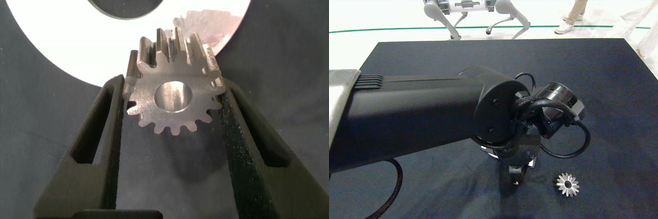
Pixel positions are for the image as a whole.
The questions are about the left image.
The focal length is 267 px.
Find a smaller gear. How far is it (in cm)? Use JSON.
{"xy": [171, 93], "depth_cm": 11.6}
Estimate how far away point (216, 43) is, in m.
0.153
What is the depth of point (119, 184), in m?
0.214
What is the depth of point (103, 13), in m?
0.149
